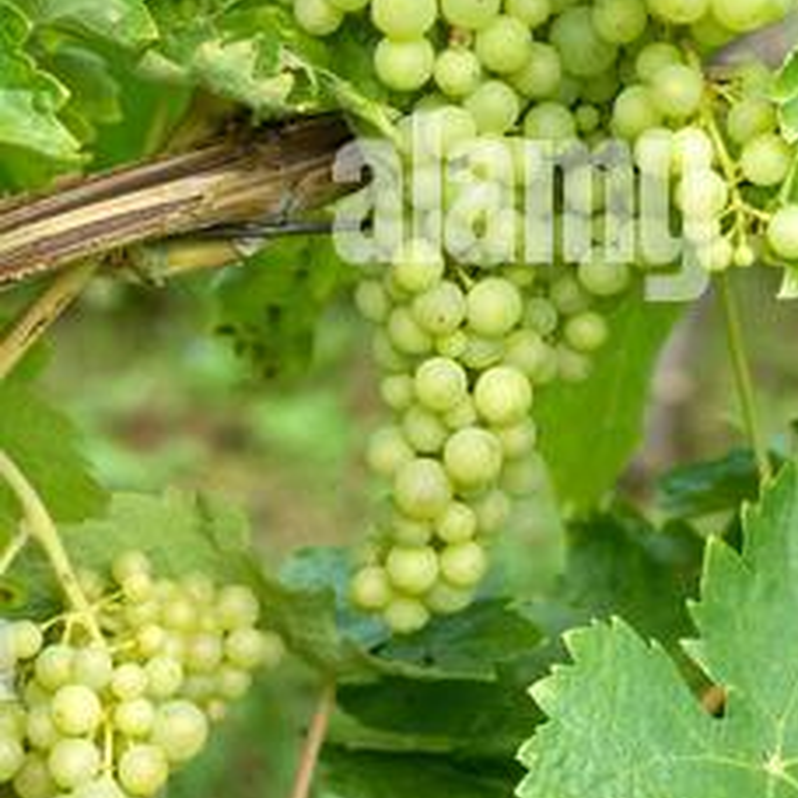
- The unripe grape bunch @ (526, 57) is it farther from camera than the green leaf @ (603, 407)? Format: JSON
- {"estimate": false}
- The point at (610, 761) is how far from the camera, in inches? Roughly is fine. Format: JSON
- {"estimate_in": 34}
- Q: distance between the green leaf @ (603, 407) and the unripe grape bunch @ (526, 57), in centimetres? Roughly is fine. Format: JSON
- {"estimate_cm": 23}
